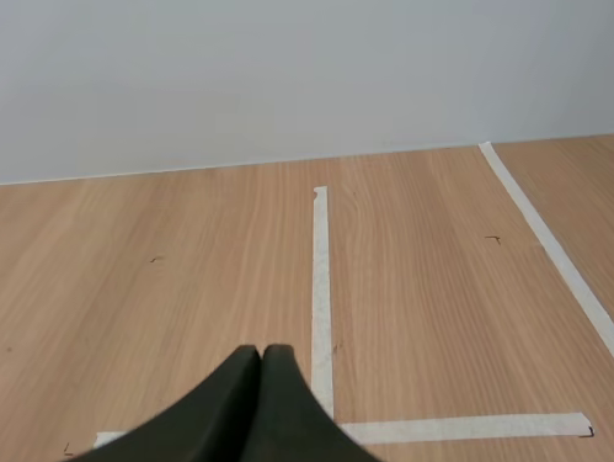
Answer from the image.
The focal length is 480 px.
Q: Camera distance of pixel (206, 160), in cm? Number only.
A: 48.8
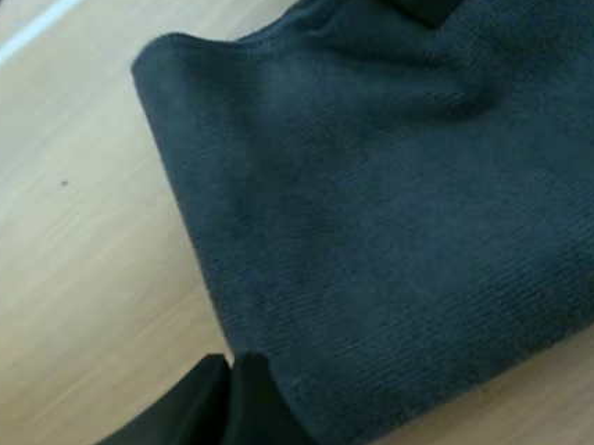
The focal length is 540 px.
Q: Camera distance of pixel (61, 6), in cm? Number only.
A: 31.4
